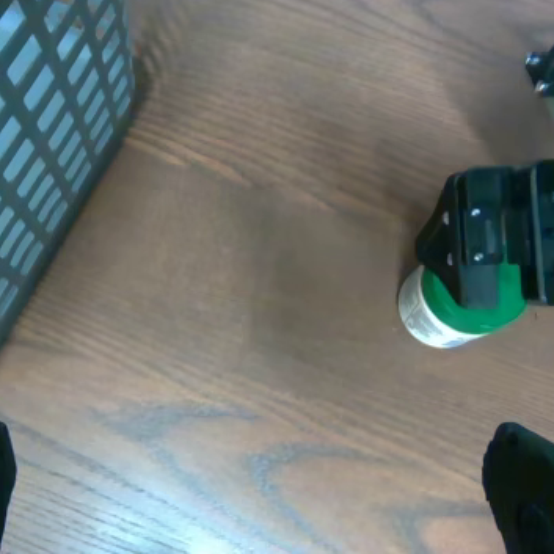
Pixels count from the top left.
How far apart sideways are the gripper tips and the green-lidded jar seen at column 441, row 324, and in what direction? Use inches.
5.4 in right
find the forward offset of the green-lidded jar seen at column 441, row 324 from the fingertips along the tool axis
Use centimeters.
23.3 cm
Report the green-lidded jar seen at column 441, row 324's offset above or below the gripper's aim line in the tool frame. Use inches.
4.6 in down
